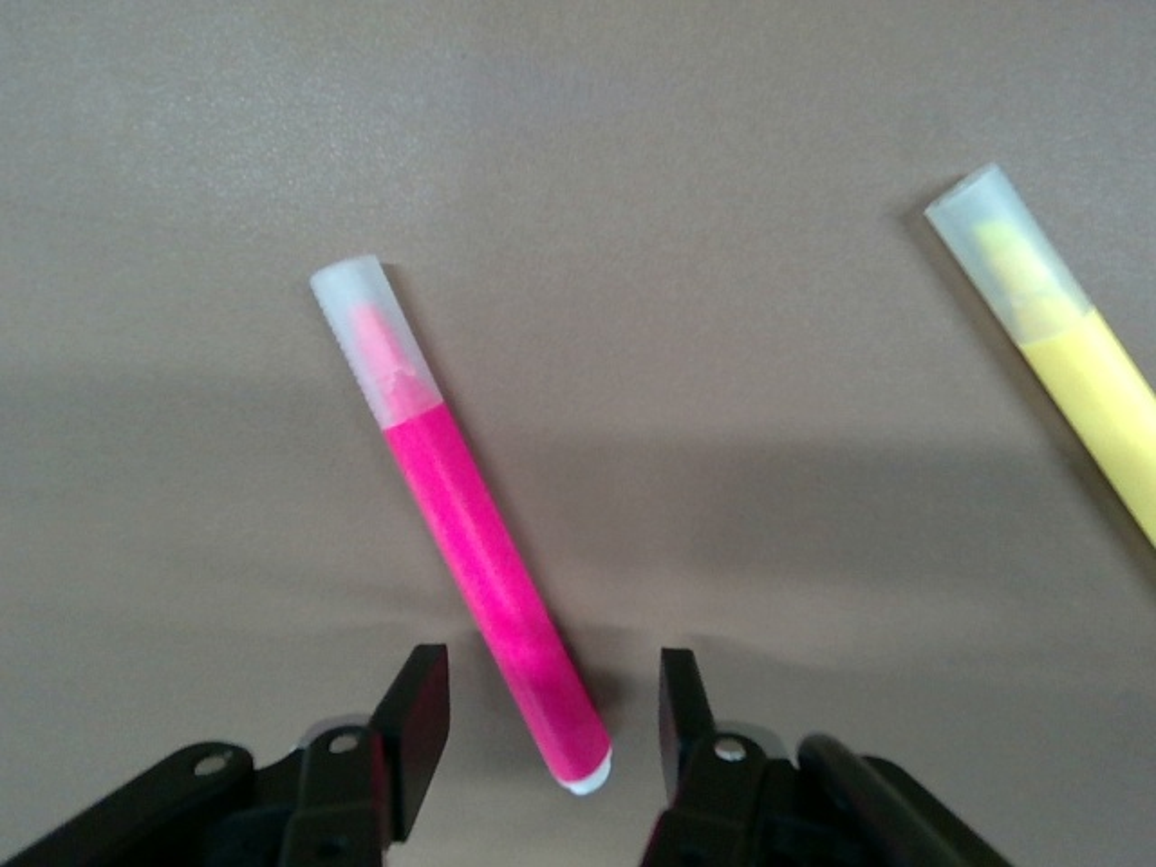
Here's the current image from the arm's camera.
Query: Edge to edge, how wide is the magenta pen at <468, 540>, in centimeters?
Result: 1.5 centimeters
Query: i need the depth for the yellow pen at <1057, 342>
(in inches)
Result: 5.6 inches
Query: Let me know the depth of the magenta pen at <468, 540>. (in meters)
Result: 0.150 meters
